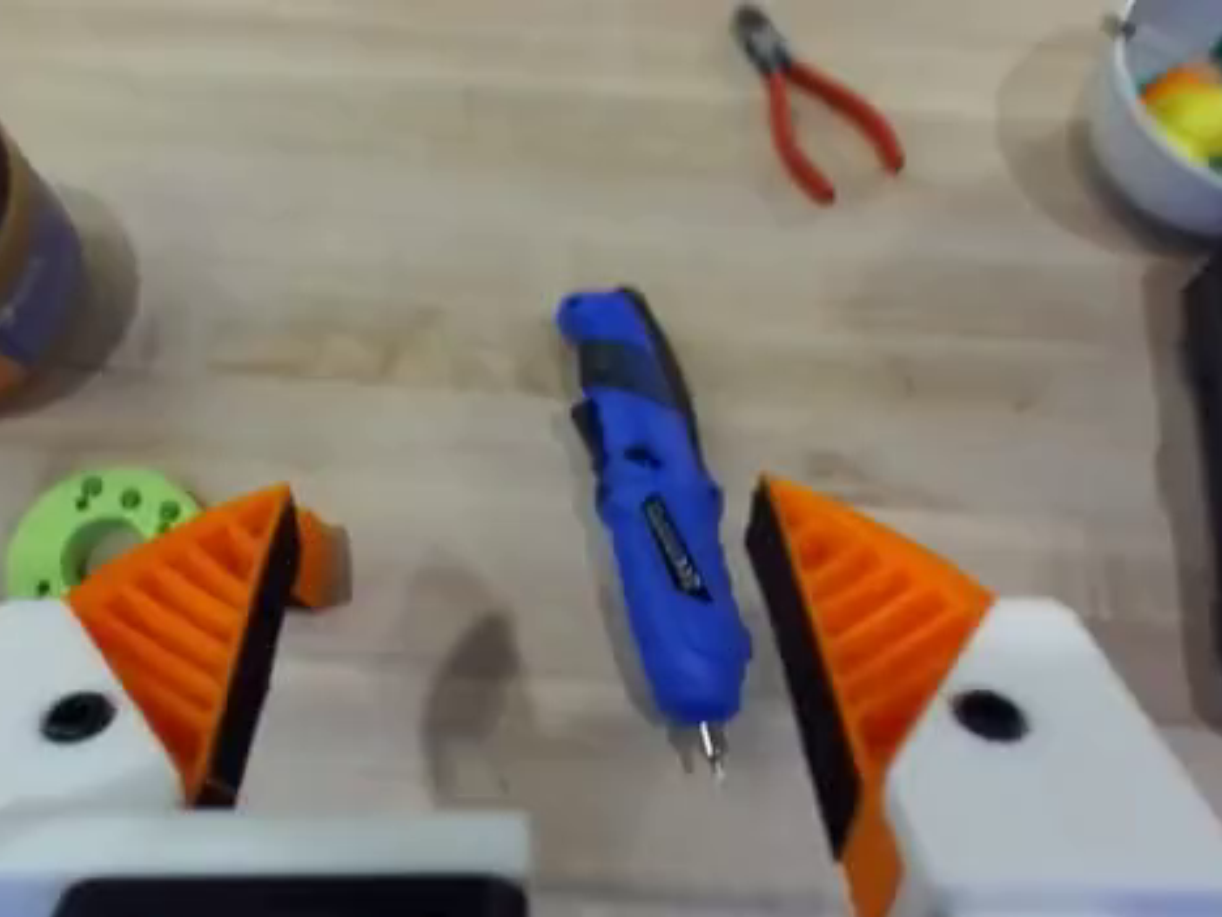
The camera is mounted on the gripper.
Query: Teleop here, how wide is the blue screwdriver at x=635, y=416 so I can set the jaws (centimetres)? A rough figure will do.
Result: 5 centimetres
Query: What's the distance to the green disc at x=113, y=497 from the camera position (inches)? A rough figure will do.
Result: 17 inches
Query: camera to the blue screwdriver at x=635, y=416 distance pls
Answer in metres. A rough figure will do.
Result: 0.42 metres
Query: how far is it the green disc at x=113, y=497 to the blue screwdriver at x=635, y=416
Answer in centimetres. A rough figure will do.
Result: 24 centimetres
